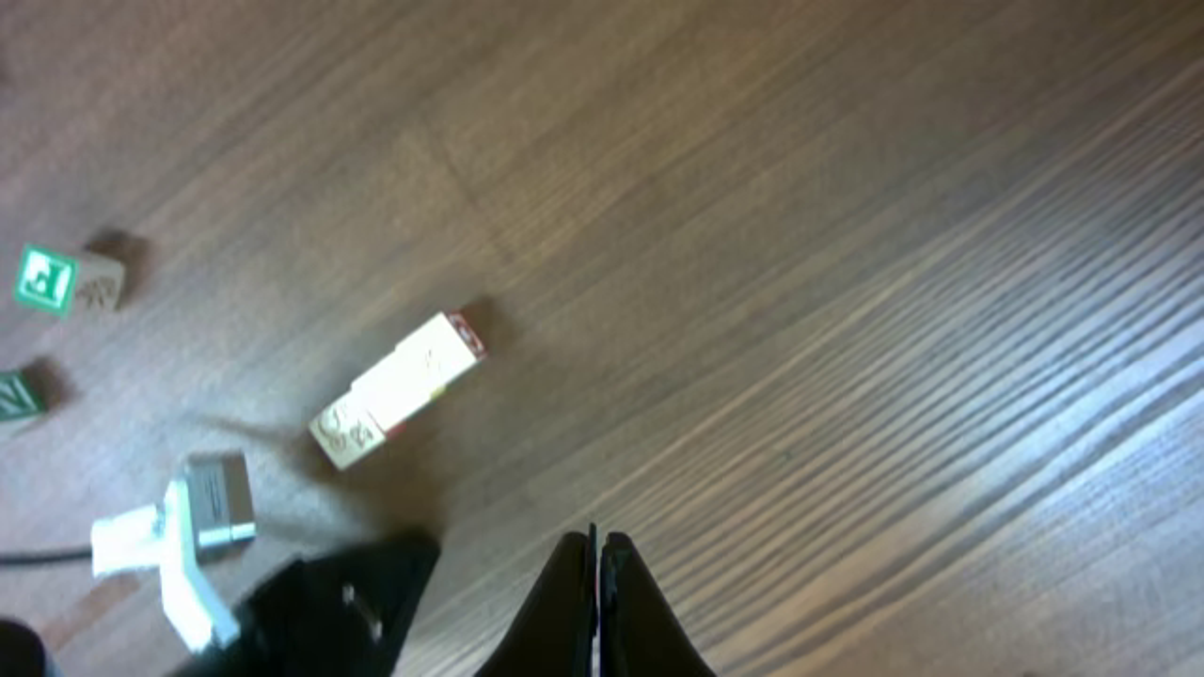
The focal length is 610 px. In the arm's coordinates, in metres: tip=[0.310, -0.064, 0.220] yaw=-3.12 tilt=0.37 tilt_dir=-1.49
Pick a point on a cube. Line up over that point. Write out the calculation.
Cube: at (64, 283)
Where the gripper would land: (609, 375)
Offset right in the image ≈ -0.276 m
Offset up in the image ≈ 0.049 m
Image right, in the arm's axes = (cos(yaw), sin(yaw)) = (cos(-3.12), sin(-3.12)) = (-1.000, -0.022)
Image up, in the arm's axes = (-sin(yaw), cos(yaw)) = (0.022, -1.000)
Move = offset right × image right + offset up × image up = -0.276 × (-1.000, -0.022) + 0.049 × (0.022, -1.000) = (0.277, -0.043) m
Target = tip + move = (0.310, -0.064) + (0.277, -0.043) = (0.587, -0.107) m
Distance to move = √(0.277² + (-0.043)²) = 0.280 m
Lined up before the move (within 0.02 m)? 0.280 ≥ 0.02, so no
